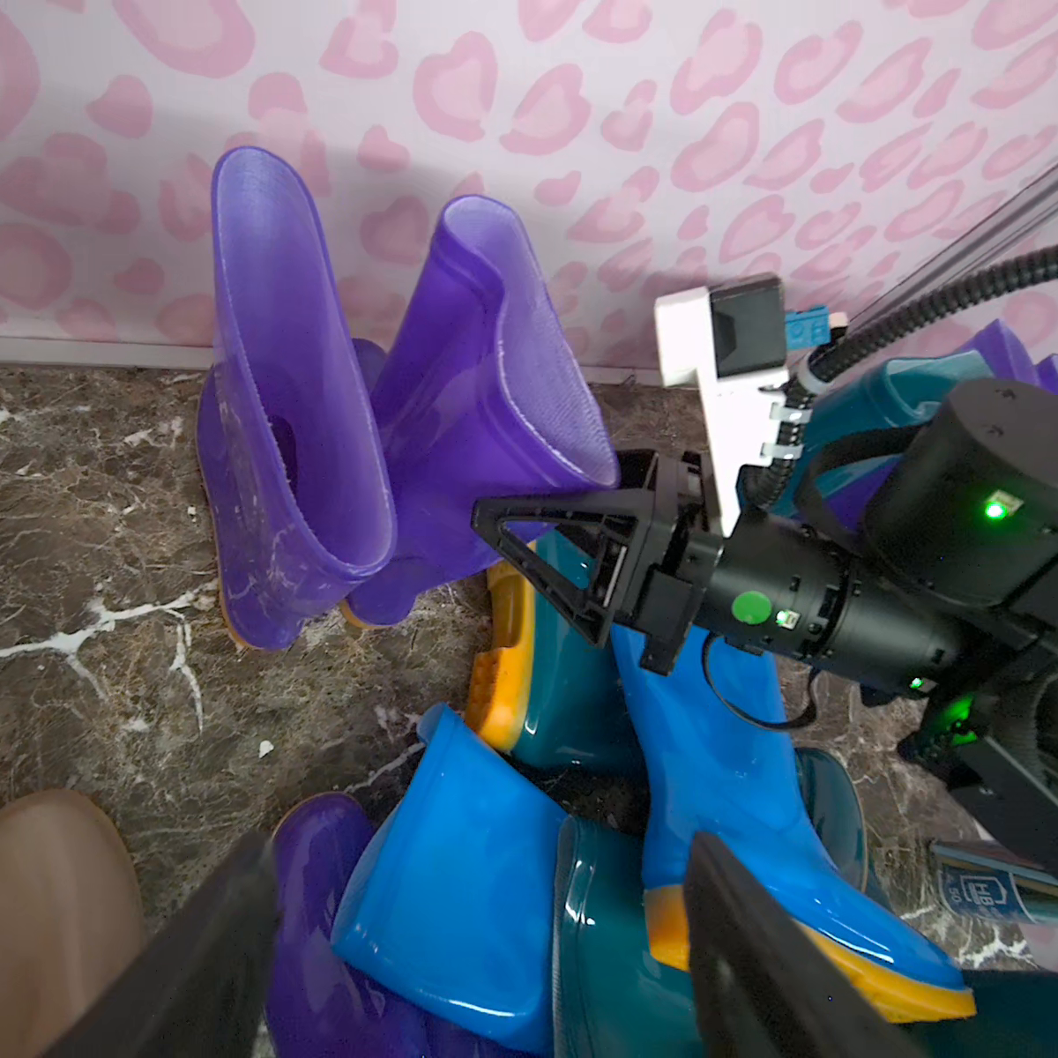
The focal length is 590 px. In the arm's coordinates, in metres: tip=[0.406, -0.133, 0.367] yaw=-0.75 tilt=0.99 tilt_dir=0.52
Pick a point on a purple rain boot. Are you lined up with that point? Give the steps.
Purple rain boot: pixel (488, 416)
Where the gripper would land if it went straight down: (256, 845)
Gap right in the image ≈ 0.047 m
Gap up in the image ≈ 0.158 m
Image right, in the arm's axes = (cos(yaw), sin(yaw)) = (cos(-0.75), sin(-0.75)) = (0.732, -0.682)
Image up, in the arm's axes = (-sin(yaw), cos(yaw)) = (0.682, 0.732)
Move = gap right × image right + gap up × image up = 0.047 × (0.732, -0.682) + 0.158 × (0.682, 0.732) = (0.142, 0.084) m
Goal = tip + move = (0.406, -0.133) + (0.142, 0.084) = (0.548, -0.049) m
Length of the move = √(0.142² + 0.084²) = 0.165 m
Lined up (within 0.02 m)? 0.165 ≥ 0.02, so no
